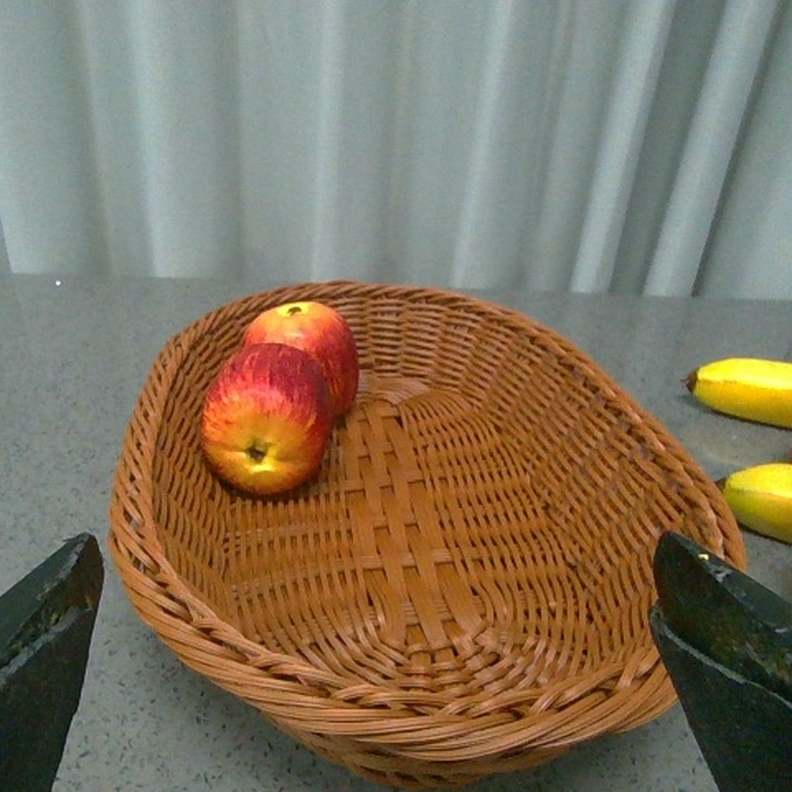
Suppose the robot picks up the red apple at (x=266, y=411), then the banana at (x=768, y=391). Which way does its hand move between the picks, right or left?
right
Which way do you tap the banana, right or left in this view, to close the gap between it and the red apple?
left
